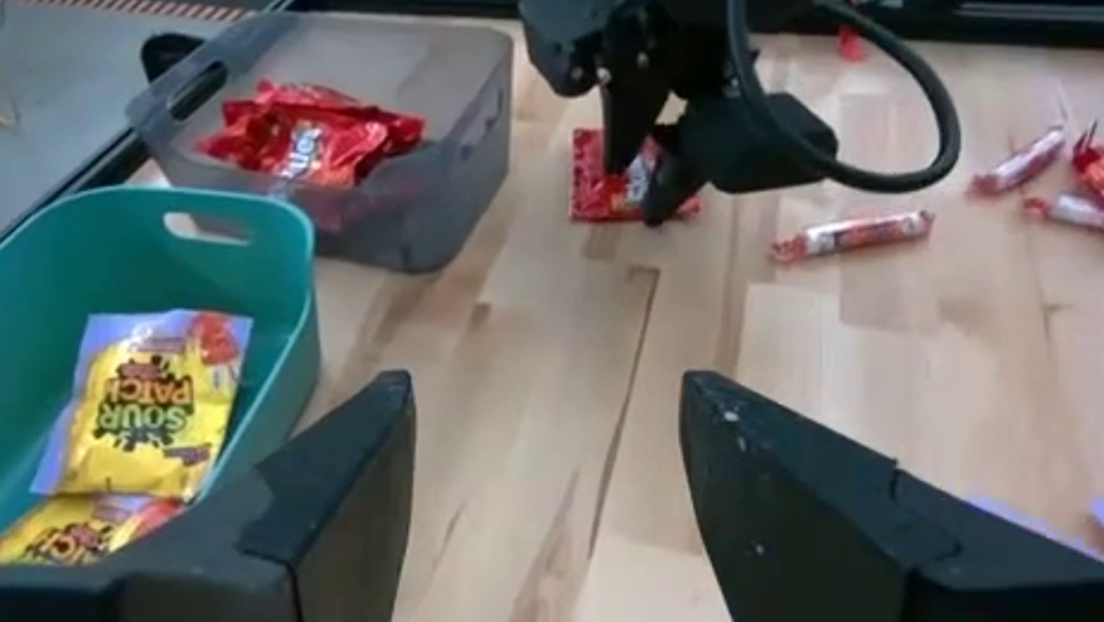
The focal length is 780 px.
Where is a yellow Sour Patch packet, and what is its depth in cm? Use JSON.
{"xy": [135, 443], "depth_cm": 31.7}
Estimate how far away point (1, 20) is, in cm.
310.3
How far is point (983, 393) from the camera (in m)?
0.33
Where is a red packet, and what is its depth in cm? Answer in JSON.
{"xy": [603, 192], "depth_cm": 45.0}
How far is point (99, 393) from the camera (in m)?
0.33
